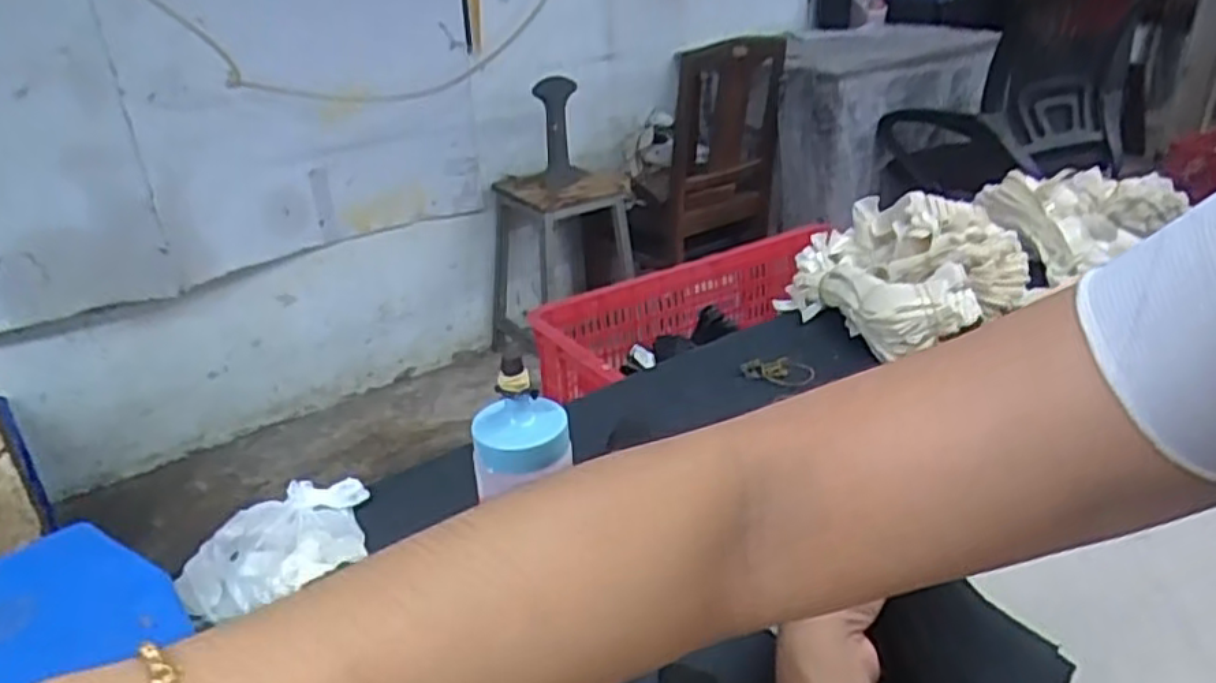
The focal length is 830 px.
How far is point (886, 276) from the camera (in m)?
0.795
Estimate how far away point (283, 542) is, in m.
0.564
